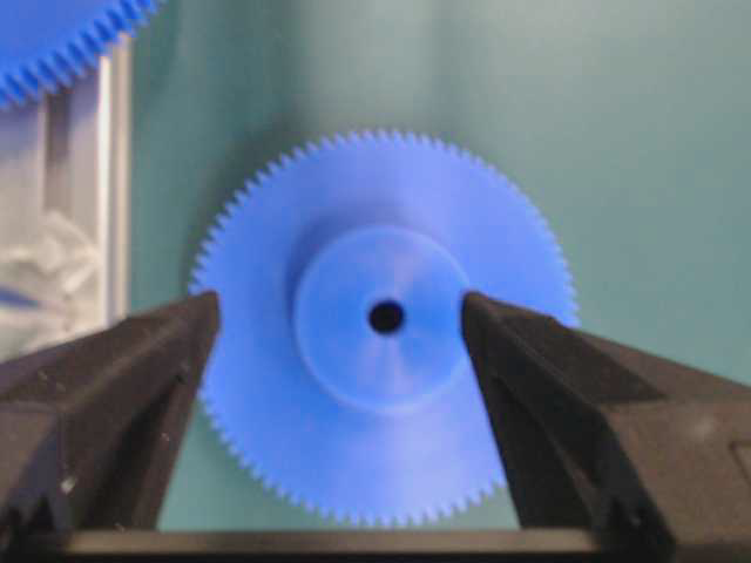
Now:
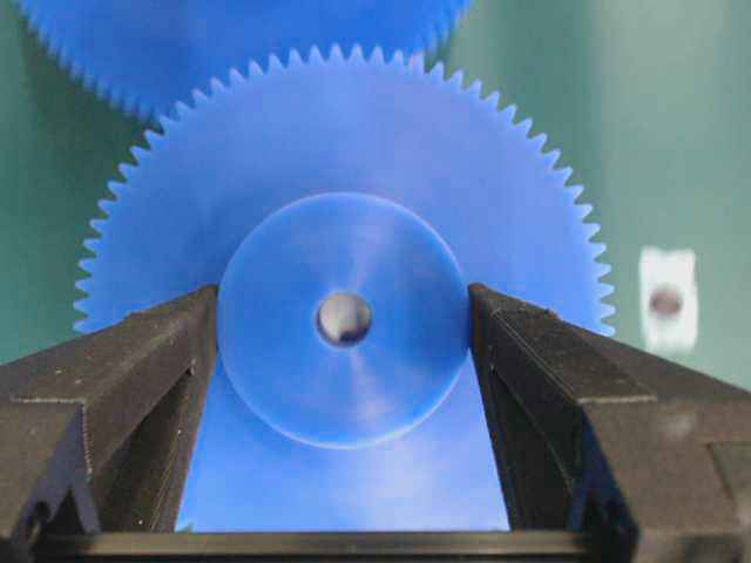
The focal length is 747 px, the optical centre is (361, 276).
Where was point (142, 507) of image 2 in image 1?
on the gripper
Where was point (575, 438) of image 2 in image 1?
on the gripper
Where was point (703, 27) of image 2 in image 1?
[409, 70]
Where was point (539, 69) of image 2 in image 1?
[256, 98]
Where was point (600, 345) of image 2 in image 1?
on the gripper
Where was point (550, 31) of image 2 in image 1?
[268, 65]
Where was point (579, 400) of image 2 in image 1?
on the gripper
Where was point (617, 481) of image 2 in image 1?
on the gripper
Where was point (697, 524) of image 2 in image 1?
on the gripper
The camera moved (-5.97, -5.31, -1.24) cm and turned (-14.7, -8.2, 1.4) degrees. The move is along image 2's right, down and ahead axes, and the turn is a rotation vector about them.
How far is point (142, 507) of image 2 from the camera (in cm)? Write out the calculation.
Match in image 1: it moves with the camera, so can't triangulate
Estimated depth: about 12.9 cm
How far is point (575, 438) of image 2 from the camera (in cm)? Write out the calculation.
Match in image 1: it moves with the camera, so can't triangulate
Estimated depth: about 9.7 cm
